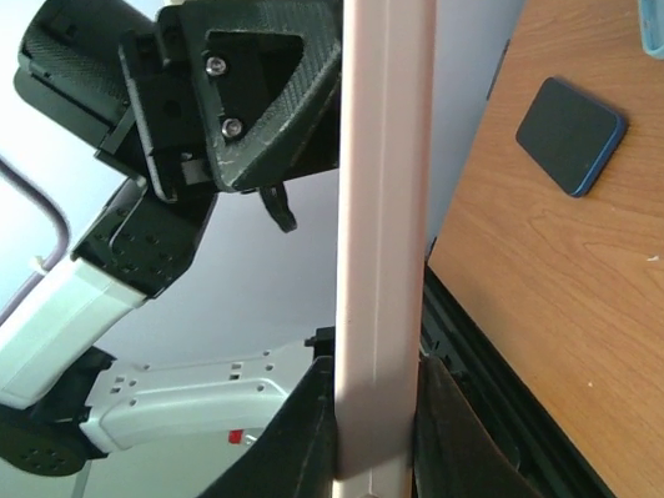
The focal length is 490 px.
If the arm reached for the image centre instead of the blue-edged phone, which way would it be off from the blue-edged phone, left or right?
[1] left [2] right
1

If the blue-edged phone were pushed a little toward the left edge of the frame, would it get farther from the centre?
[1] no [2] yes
1

